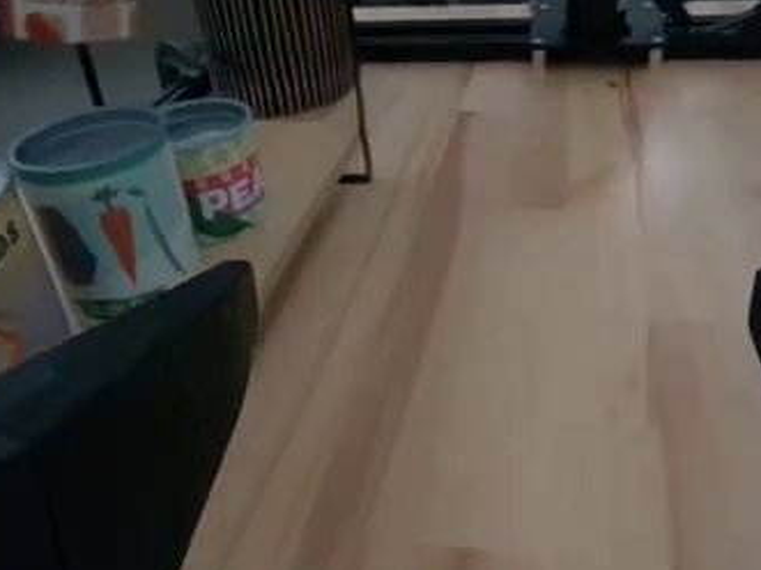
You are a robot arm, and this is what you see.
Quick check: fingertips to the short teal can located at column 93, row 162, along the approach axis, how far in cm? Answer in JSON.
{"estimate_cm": 18.2}

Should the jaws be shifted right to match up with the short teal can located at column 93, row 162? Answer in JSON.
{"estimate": false}

